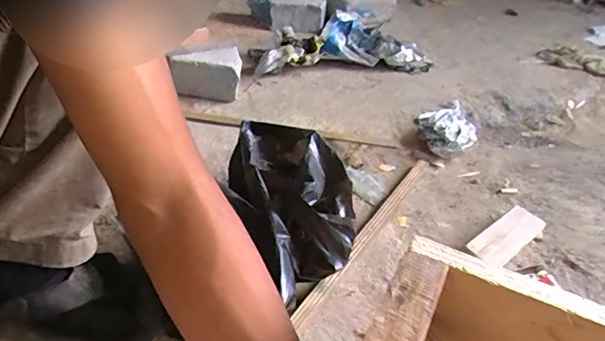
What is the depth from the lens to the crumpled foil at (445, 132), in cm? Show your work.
Opposite edges: (422, 140), (469, 120)
Physical span parallel to the image plane ≈ 10.0 cm
Span in the image = √((469 − 422)² + (140 − 120)²) = 51 px
Focal length ≈ 450 px
Distance = focal length × physical span / span in the image = 450 × 10.0 / 51 = 88.2 cm
